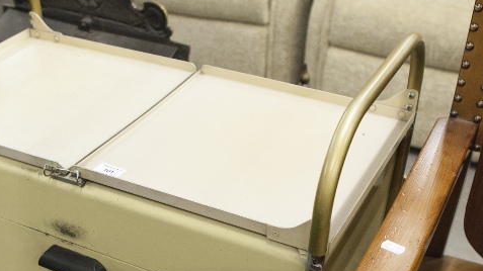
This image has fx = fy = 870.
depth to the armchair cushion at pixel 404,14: 2.06 m
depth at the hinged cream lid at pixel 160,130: 1.14 m
